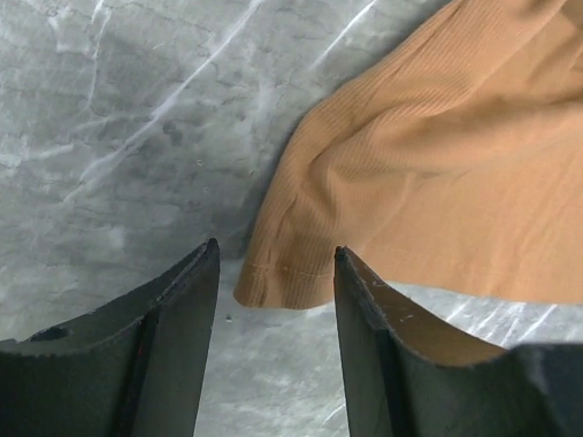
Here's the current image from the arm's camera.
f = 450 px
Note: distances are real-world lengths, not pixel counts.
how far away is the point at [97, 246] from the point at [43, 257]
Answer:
17 mm
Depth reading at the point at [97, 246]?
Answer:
153 mm
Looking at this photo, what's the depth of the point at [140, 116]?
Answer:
143 mm
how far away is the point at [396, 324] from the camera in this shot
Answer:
84 mm
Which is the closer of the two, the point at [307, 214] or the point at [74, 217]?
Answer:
The point at [74, 217]
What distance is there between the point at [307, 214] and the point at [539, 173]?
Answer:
150 mm
